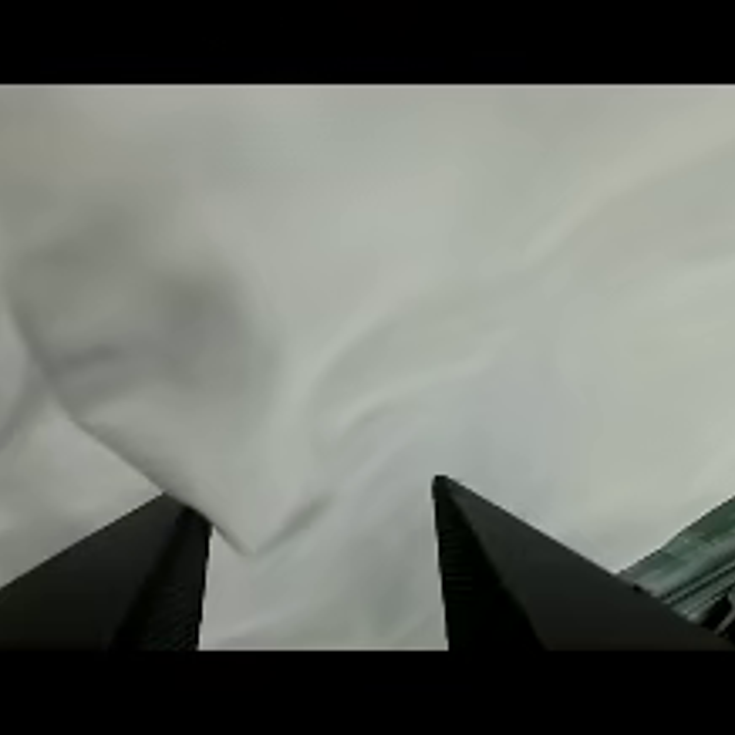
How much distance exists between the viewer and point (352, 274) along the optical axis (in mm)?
201

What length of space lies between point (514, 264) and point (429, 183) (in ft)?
0.163

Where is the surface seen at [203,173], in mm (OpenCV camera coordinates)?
(-32, -39, 161)

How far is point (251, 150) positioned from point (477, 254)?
0.271ft

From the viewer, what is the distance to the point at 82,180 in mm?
147

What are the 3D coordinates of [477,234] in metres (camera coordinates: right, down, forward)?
(0.029, -0.036, 0.220)

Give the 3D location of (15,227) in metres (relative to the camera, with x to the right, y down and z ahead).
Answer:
(-0.064, -0.025, 0.145)

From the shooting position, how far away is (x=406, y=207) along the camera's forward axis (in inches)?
7.84

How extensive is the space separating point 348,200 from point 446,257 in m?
0.042

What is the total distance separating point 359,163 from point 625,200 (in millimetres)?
106

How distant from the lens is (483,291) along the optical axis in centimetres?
23.6

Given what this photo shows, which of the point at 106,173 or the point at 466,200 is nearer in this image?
the point at 106,173

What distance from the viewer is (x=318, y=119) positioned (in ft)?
0.555

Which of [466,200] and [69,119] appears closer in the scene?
[69,119]

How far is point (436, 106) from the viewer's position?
18.6cm

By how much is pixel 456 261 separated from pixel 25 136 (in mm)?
119

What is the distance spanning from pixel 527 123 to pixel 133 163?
0.104 meters

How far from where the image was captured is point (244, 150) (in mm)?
163

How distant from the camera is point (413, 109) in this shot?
0.182 metres

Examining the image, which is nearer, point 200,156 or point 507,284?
point 200,156

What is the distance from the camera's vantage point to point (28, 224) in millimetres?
146
